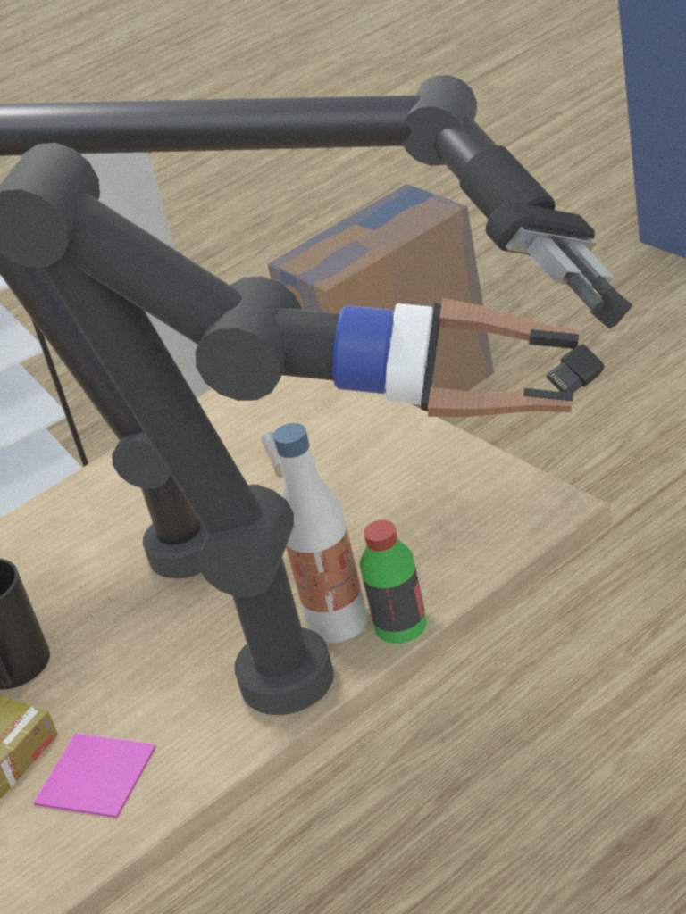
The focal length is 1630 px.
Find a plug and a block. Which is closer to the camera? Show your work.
Plug: pixel (575, 369), depth ≈ 124.0 cm
Block: pixel (612, 309), depth ≈ 139.5 cm
Compare the depths: 124.0 < 139.5
Closer: plug
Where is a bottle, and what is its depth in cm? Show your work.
Location: (391, 585)
Opposite edges: (364, 587), (416, 575)
Apparent span = sqrt((416 - 364)^2 + (587 - 575)^2) = 53 px
True span ≈ 5.0 cm
Depth = focal length * true span / apparent span = 1630 * 5.0 / 53 = 153.8 cm
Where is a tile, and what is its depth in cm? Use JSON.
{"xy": [95, 775], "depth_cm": 148.3}
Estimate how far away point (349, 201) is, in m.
4.08
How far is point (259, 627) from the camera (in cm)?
146.1
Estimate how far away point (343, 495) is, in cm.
175.3
